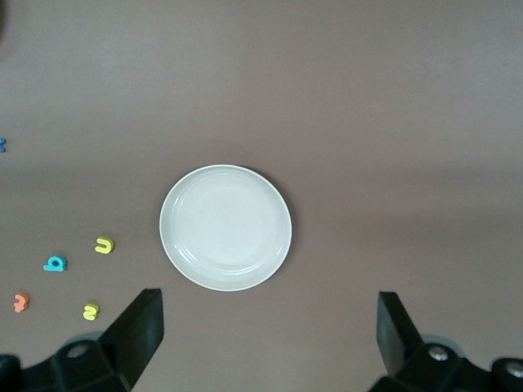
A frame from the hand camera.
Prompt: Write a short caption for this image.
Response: A round white plate sits on a plain surface with a few small colorful letter-like pieces to its left.

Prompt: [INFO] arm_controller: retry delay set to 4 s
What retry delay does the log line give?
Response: 4 s

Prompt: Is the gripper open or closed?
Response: The gripper is open, with its two dark fingers spread wide apart.

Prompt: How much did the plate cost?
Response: I can't tell the plate's price from the photo.

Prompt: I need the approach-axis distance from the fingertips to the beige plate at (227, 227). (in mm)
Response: 397 mm more.

